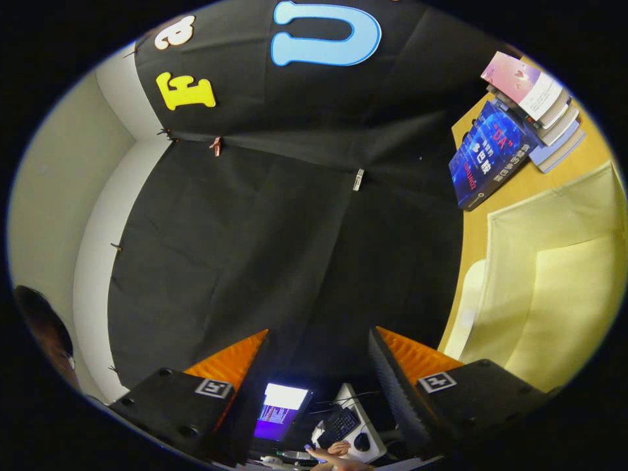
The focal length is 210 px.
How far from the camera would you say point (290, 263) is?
787 millimetres

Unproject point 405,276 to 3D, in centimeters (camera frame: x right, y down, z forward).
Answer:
(35.2, 17.9, 76.3)

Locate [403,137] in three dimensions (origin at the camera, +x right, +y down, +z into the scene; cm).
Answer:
(35.3, -45.7, 72.1)

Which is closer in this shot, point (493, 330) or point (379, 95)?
point (493, 330)

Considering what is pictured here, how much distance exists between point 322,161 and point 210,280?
2.458 ft

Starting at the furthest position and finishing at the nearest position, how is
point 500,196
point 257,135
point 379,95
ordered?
point 257,135, point 379,95, point 500,196

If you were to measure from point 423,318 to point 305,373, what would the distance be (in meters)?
0.522

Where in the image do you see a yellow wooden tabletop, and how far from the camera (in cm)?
(477, 229), 37.9 cm

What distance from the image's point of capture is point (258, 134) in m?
0.910

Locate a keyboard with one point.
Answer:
(337,426)

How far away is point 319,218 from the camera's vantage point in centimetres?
85.1

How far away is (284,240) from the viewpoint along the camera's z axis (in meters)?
0.818

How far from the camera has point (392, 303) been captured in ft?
2.415

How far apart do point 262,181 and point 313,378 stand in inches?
37.92

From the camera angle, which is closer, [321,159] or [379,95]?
[379,95]

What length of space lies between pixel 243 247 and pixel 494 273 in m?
0.793

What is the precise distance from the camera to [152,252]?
785 millimetres

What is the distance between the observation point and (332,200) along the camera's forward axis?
87.9 cm

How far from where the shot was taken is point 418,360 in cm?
8.2

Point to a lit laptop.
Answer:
(280, 412)
